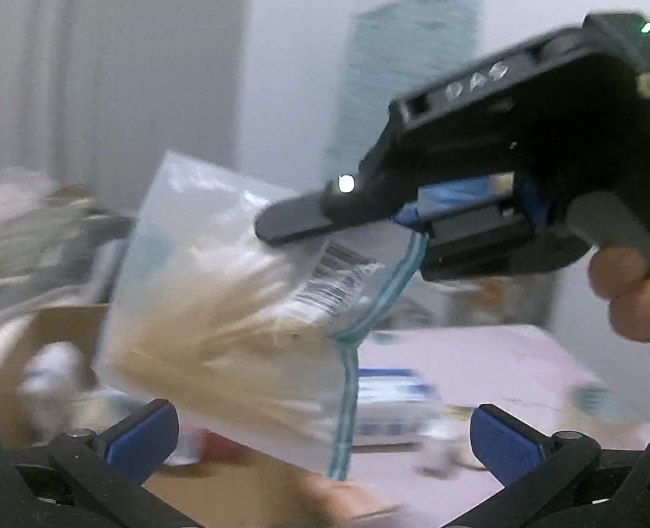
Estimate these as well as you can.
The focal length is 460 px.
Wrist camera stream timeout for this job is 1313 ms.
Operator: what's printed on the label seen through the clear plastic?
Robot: There's a barcode of black lines on a white label.
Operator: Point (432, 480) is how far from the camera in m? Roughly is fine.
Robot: That's 0.4 m.
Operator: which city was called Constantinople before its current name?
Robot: Istanbul was formerly called Constantinople.
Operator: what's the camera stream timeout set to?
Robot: 1313 ms
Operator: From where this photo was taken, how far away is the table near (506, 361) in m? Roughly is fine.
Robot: The depth is 0.6 m.
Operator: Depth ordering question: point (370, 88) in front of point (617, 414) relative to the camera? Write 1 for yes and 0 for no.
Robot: 0
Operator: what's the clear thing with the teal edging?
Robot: It's a clear plastic zip bag with something pale inside.
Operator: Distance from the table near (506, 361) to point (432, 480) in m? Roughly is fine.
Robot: 0.3 m or so.
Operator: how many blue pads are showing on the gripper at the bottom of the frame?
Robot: Two
